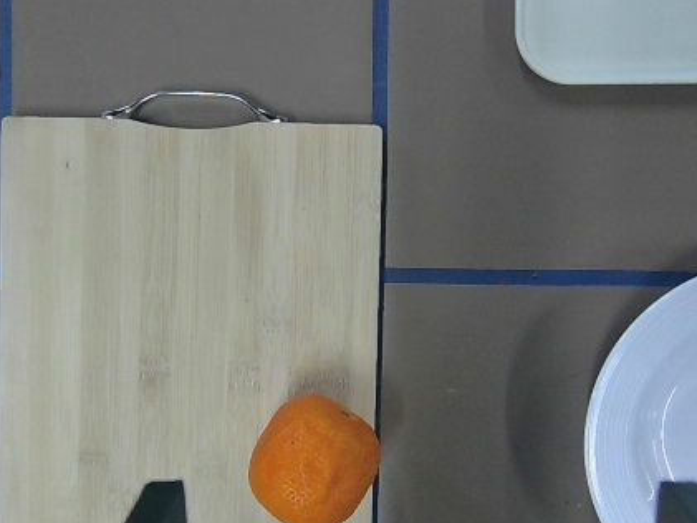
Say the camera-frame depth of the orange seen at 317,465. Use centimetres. The orange seen at 317,465 sits 42.6 centimetres from the camera.
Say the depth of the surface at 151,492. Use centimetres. The surface at 151,492 sits 14.4 centimetres from the camera.
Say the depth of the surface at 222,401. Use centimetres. The surface at 222,401 sits 49.0 centimetres from the camera.
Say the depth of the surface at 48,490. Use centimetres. The surface at 48,490 sits 49.5 centimetres from the camera.
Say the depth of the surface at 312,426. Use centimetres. The surface at 312,426 sits 43.4 centimetres from the camera.
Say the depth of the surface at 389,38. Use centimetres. The surface at 389,38 sits 48.2 centimetres from the camera.
